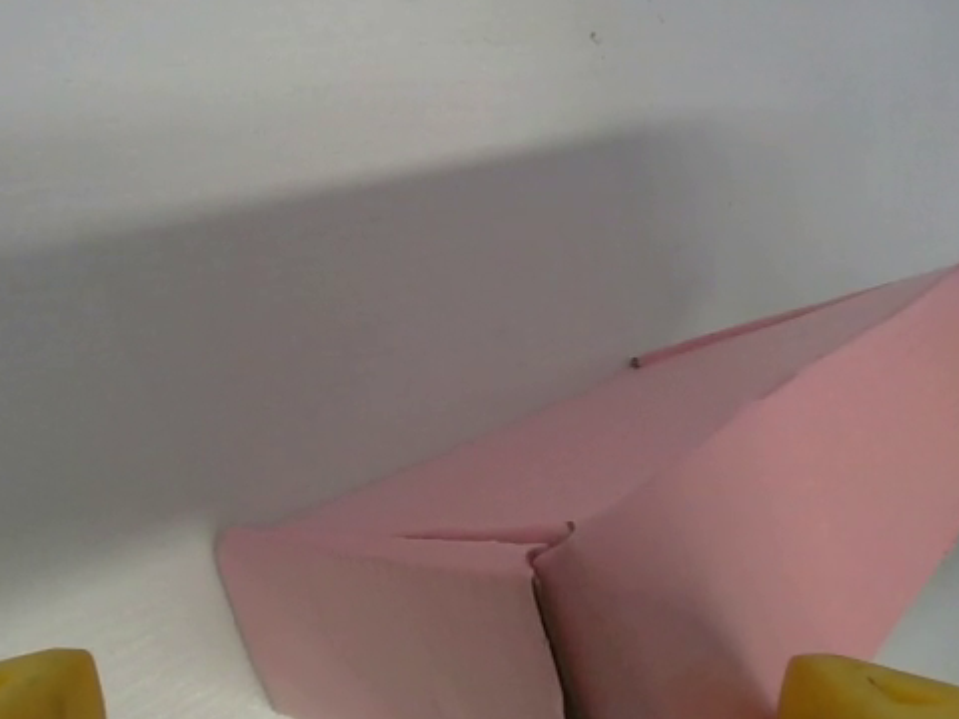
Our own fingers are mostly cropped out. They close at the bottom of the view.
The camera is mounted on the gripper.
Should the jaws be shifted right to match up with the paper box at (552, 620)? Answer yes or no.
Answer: Yes.
